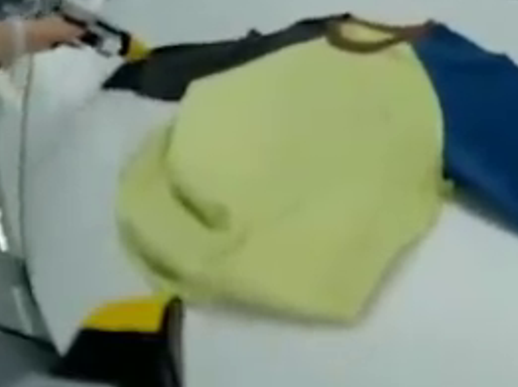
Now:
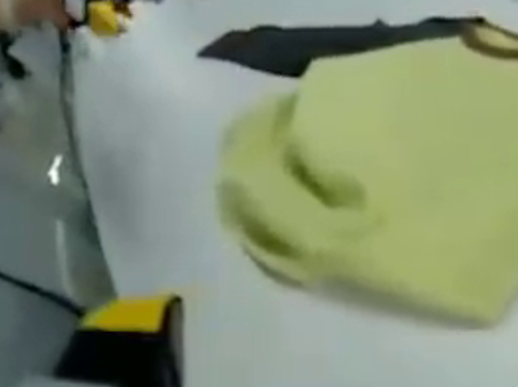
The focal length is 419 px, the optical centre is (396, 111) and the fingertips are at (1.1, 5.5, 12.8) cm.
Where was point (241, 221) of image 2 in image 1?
[137, 250]
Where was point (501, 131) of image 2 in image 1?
[359, 129]
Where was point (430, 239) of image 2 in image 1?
[288, 249]
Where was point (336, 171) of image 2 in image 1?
[207, 193]
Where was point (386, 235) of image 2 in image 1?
[250, 250]
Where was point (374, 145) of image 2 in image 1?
[243, 161]
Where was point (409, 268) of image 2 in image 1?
[271, 279]
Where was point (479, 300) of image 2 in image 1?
[338, 301]
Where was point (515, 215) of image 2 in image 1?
[369, 212]
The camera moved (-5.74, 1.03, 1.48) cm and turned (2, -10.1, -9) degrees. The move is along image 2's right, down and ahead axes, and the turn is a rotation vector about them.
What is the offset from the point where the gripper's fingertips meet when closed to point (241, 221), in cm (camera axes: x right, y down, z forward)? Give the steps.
Same point in image 1: (137, 250)
Lens distortion: too large to triangulate
Depth by eye: about 30.4 cm
Right of the camera: about -12.2 cm
Down from the camera: about 8.6 cm
Offset = (right, down, depth) - fingertips = (-12.2, 8.6, 30.4) - (1.1, 5.5, 12.8) = (-13.3, 3.1, 17.6) cm
Between the fingers? no
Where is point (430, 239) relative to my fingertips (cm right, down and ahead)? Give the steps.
Same point in image 1: (288, 249)
Lens distortion: too large to triangulate
Depth by eye: about 24.0 cm
Right of the camera: about 2.0 cm
Down from the camera: about 7.6 cm
Offset = (right, down, depth) - fingertips = (2.0, 7.6, 24.0) - (1.1, 5.5, 12.8) = (0.9, 2.1, 11.2) cm
Between the fingers? no
